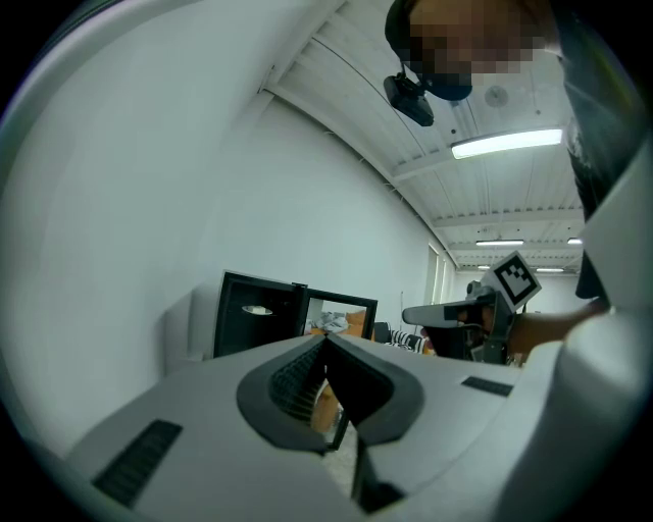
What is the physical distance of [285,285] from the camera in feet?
2.359

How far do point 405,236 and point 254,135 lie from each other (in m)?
2.558

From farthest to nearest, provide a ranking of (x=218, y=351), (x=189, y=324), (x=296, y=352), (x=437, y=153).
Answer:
1. (x=437, y=153)
2. (x=189, y=324)
3. (x=218, y=351)
4. (x=296, y=352)

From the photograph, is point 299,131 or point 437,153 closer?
point 299,131

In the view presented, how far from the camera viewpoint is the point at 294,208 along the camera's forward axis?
1.268m

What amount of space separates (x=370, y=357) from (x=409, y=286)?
2.984 meters

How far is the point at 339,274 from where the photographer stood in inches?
61.79

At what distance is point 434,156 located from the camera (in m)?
1.492

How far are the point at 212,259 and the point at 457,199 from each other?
11.757 feet

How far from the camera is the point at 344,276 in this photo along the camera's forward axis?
5.293 ft

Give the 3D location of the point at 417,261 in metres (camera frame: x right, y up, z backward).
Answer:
(1.845, -0.019, -2.846)

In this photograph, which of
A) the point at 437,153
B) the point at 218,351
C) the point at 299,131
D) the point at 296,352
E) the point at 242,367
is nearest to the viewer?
the point at 242,367

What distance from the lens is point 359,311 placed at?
29.61 inches

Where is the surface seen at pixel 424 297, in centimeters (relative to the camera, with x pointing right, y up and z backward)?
(237.4, -88.6, -329.6)

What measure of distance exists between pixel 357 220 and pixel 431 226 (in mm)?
2421

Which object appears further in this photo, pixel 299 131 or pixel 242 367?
pixel 299 131

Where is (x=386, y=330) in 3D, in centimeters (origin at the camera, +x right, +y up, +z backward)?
(83.9, -99.0, -197.5)

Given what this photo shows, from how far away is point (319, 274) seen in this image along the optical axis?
1424 millimetres

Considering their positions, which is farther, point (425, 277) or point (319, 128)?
point (425, 277)

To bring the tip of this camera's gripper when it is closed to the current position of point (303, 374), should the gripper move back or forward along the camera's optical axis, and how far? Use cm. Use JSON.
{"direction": "back", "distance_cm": 2.9}

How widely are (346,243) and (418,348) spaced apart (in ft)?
5.342

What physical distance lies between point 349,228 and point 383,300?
114.7cm

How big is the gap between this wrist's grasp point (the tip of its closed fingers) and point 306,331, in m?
0.702

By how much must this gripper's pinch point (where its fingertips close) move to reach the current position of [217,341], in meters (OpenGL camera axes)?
(-0.451, -0.277, -0.401)

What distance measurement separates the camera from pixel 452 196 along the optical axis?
7.113ft

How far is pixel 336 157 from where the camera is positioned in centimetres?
156.0

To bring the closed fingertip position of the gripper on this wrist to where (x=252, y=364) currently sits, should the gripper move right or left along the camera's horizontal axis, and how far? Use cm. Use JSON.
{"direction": "left", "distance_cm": 4.6}
